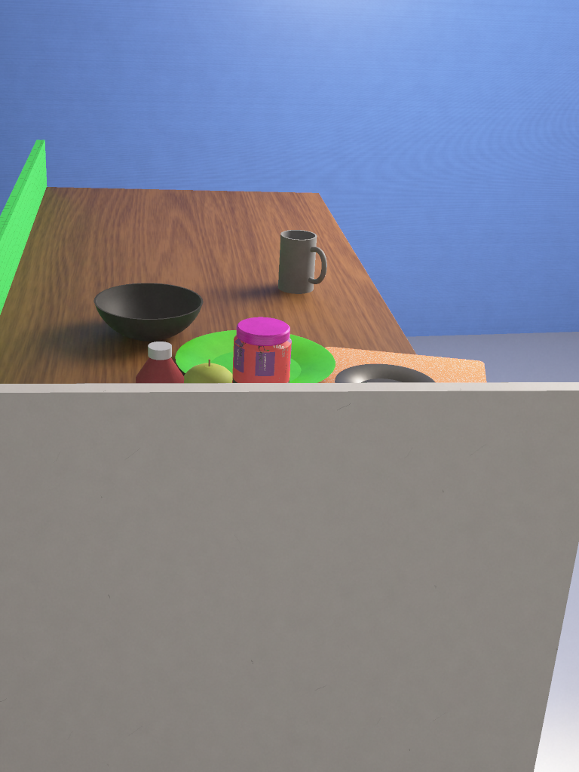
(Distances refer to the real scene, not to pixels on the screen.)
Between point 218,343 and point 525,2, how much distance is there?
266.1 centimetres

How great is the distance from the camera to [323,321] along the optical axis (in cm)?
183.0

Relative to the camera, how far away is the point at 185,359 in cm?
159.8

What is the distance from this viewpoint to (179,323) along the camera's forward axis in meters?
1.666

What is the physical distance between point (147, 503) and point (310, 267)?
1007 millimetres

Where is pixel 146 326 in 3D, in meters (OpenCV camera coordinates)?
(-0.226, -0.094, 1.646)

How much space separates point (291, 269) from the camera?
6.362ft

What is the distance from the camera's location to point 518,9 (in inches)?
148.69

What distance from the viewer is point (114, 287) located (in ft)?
5.797

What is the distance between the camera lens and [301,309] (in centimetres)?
188.1

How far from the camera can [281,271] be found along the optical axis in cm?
195.5

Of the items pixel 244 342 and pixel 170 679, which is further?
pixel 244 342

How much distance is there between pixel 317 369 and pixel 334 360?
3.5 cm

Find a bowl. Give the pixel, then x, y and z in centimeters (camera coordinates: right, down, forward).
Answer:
(148, 307), at (-24.2, -13.4, 179.0)

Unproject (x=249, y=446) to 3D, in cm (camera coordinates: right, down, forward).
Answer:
(-3.9, 5.8, 100.1)

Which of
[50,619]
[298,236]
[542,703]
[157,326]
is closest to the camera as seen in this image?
[50,619]

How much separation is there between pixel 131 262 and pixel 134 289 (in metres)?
0.303

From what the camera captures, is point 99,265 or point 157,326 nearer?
point 157,326
